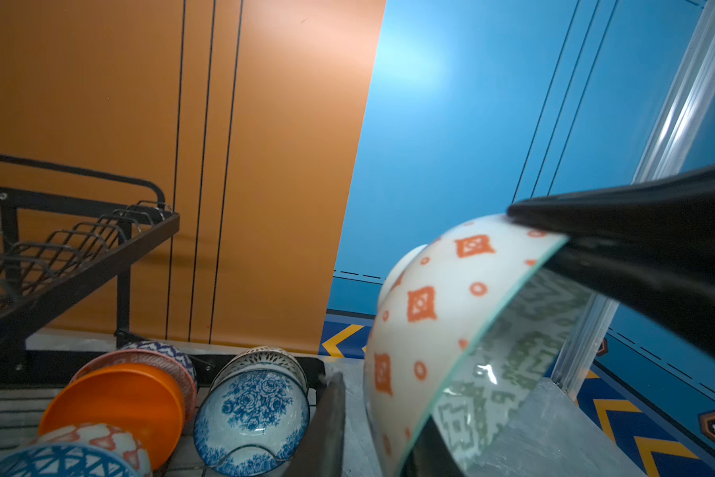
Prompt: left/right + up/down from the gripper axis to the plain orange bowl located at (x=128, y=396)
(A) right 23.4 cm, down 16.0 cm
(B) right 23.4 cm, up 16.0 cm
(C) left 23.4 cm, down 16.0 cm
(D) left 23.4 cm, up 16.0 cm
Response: (C)

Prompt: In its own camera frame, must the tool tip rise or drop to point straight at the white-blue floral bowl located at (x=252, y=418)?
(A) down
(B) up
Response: (A)

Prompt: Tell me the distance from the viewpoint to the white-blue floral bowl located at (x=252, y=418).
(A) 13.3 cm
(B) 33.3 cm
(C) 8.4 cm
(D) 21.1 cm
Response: (B)

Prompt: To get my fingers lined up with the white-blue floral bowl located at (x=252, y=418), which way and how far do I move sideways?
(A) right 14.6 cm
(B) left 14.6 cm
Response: (B)

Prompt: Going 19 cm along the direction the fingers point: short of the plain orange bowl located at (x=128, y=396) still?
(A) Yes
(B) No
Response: (B)

